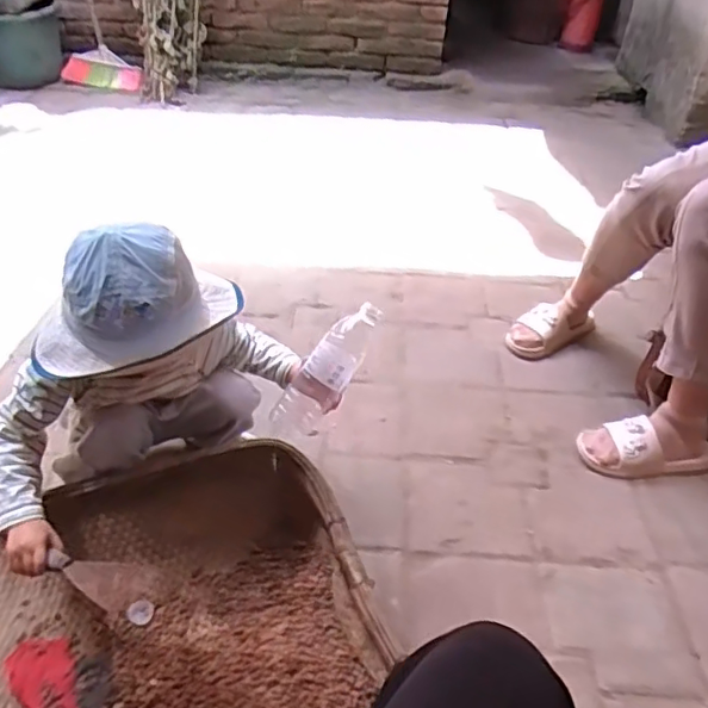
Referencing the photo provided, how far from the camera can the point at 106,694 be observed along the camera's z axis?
2.819ft

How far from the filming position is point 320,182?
7.590ft

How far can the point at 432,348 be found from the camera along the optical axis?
5.086 feet

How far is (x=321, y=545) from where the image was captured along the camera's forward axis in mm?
1011

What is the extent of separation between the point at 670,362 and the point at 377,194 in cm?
130.8

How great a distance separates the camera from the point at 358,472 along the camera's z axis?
1220mm

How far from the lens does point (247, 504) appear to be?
1031 millimetres

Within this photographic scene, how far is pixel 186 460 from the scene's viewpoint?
1014 mm

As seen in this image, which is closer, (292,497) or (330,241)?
(292,497)

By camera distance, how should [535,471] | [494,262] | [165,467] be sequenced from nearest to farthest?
1. [165,467]
2. [535,471]
3. [494,262]

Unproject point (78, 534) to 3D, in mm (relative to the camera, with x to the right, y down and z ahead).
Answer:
(-409, 267, 999)

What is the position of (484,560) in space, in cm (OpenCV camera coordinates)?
(20.9, 33.1, 107.9)

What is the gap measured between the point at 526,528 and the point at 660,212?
57.9cm

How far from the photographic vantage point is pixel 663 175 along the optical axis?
115.9 centimetres

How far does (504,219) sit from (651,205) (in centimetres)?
101.7

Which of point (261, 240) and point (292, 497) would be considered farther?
point (261, 240)

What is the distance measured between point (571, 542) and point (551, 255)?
43.41 inches

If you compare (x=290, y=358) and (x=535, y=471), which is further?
(x=535, y=471)

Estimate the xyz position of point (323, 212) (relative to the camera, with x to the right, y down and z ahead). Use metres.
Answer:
(-0.099, -0.460, 2.195)

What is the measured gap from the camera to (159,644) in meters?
0.920

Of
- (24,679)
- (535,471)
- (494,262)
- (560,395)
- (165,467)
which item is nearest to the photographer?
(24,679)

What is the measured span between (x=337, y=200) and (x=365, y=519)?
4.526 ft

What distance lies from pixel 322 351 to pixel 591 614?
1.826 ft
